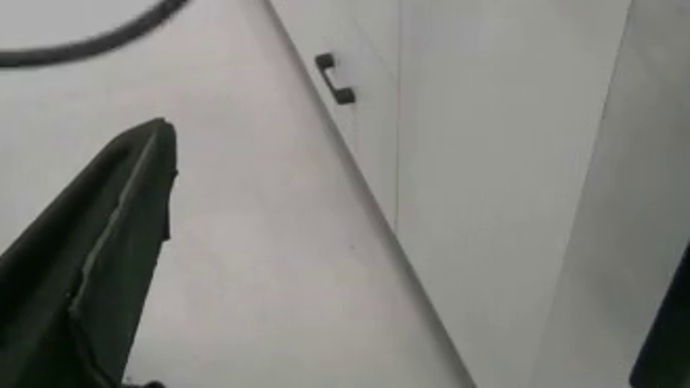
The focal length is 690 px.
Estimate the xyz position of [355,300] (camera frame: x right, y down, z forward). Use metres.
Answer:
(0.013, 0.129, 0.835)

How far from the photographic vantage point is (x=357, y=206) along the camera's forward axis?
3.113 ft

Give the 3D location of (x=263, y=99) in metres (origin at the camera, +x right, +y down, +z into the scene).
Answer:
(-0.134, -0.156, 1.131)

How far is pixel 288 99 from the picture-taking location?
3.700 feet

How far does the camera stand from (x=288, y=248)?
2.939ft

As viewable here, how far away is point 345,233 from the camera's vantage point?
91.0 cm

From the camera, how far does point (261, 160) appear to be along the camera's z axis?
102.4cm

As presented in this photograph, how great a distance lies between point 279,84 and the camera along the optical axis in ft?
3.80

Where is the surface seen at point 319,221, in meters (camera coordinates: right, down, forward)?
(-0.033, 0.036, 0.930)

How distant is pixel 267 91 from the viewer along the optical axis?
45.28 inches

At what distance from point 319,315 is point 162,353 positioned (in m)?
0.18

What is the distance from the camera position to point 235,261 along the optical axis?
886mm

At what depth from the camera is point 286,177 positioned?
99.5cm
